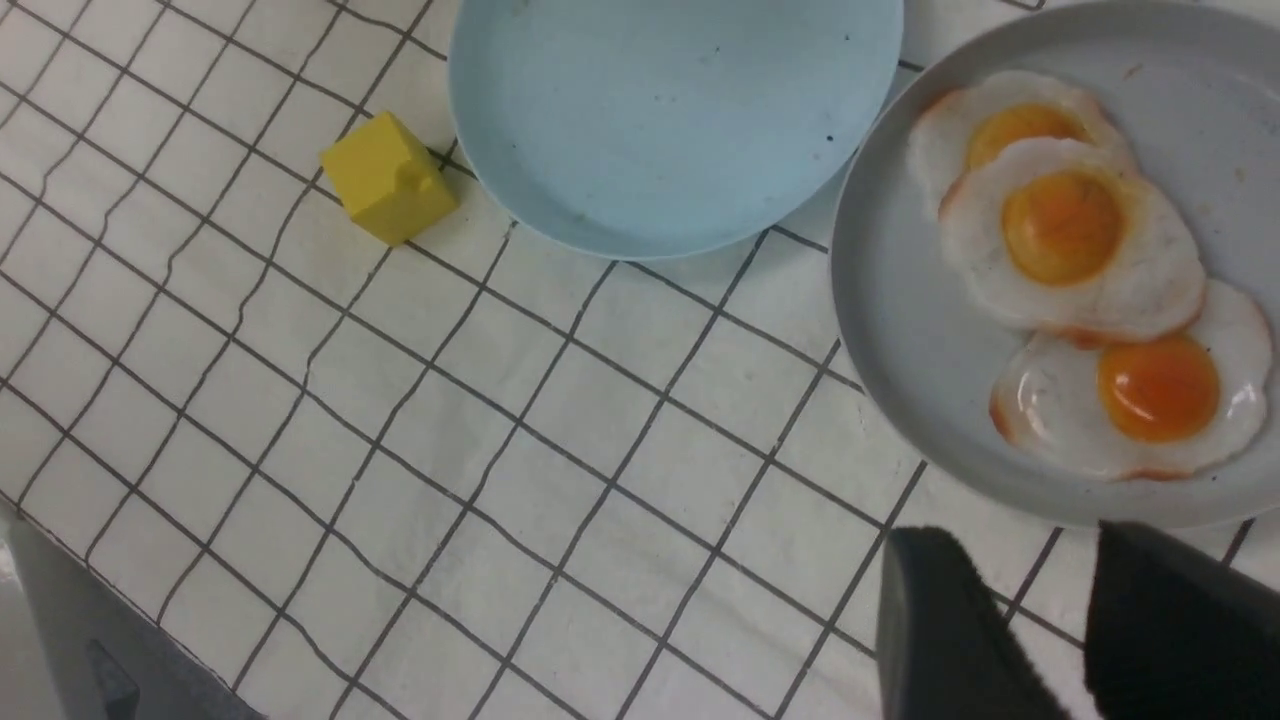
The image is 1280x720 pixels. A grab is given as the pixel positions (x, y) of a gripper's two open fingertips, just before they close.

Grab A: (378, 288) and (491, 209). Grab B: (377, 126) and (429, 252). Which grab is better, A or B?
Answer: B

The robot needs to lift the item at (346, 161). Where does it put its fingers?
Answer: [[347, 224], [460, 150]]

